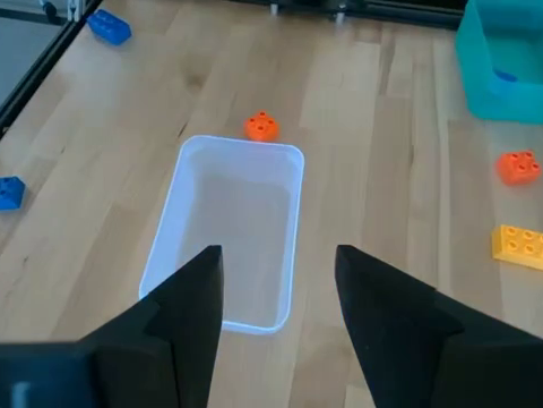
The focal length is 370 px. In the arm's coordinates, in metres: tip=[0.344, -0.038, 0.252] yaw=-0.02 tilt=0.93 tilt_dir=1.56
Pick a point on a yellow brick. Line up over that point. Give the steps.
Yellow brick: at (531, 248)
Where the gripper would land: (263, 382)
Error right in the picture: about 0.272 m
Error up in the picture: about 0.115 m
Picture right, in the arm's axes = (cos(yaw), sin(yaw)) = (cos(-0.02), sin(-0.02)) = (1.000, -0.020)
Picture up, in the arm's axes = (-sin(yaw), cos(yaw)) = (0.020, 1.000)
Move = error right * picture right + error up * picture up = 0.272 * (1.000, -0.020) + 0.115 * (0.020, 1.000) = (0.274, 0.110) m
Target = tip + move = (0.344, -0.038) + (0.274, 0.110) = (0.618, 0.072) m
Distance to move = sqrt(0.274^2 + 0.110^2) = 0.295 m
Lined up already (within 0.02 m)? 0.295 >= 0.02, so no
